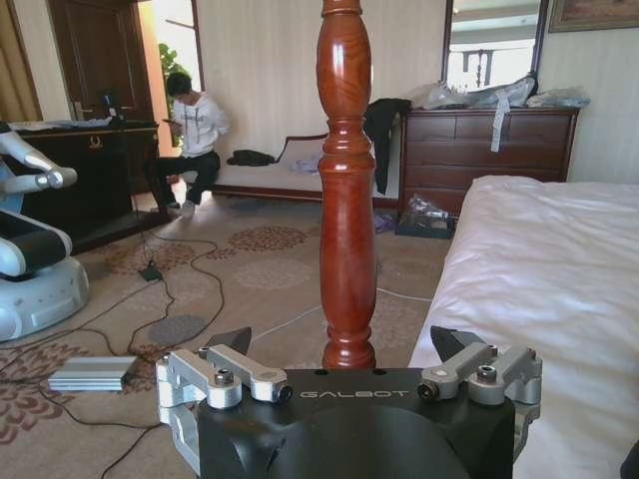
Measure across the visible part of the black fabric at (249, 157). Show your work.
True size ≈ 42.5 cm
Opposite edges: (232, 156), (275, 159)
Size in pixels = sqrt((275 - 232)^2 + (159 - 156)^2) = 43 px
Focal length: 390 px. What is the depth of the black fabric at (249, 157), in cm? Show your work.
Distance from the camera = focal length * true size / size in pixels = 390 * 42.5 / 43 = 385.5 cm
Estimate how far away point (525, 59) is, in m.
2.961
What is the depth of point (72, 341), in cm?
164.1
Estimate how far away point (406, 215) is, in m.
3.099
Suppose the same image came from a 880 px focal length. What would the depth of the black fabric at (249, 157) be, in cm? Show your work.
Distance from the camera = focal length * true size / size in pixels = 880 * 42.5 / 43 = 869.8 cm
